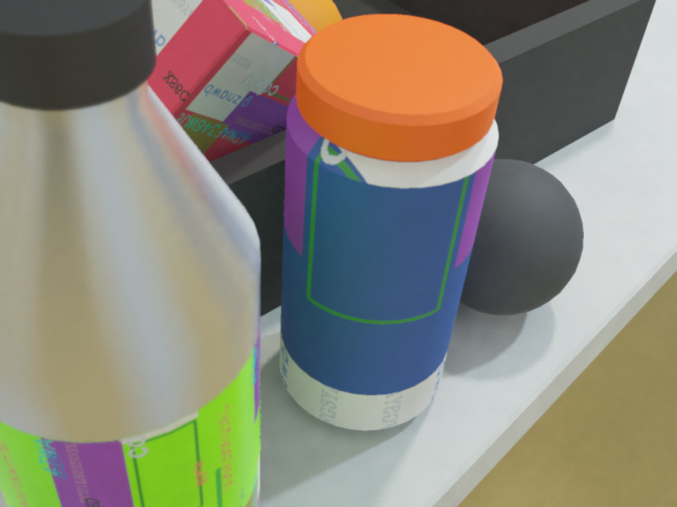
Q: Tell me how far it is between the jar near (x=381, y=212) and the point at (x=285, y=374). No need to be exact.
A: 99 mm
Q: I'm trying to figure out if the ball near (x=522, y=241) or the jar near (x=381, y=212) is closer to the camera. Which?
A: The jar
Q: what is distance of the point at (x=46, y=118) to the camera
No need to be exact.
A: 134 mm
